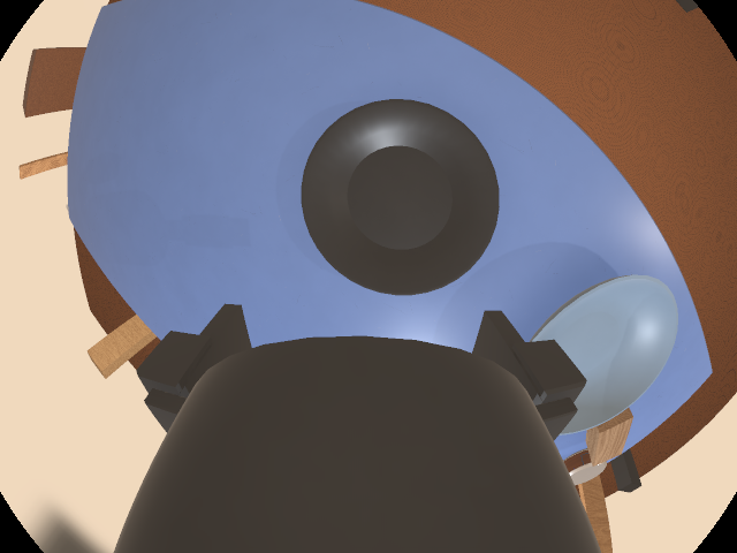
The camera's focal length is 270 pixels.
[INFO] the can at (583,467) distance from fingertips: 43.5 cm.
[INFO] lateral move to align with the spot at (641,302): 24.8 cm to the right.
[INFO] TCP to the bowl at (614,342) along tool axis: 5.3 cm.
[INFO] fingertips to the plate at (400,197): 2.6 cm to the right / 3.5 cm up / 11.2 cm forward.
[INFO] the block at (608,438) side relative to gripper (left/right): Right.
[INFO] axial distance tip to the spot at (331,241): 11.4 cm.
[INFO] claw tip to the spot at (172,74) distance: 34.9 cm.
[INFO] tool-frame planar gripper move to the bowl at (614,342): 25.1 cm to the right / 7.5 cm down.
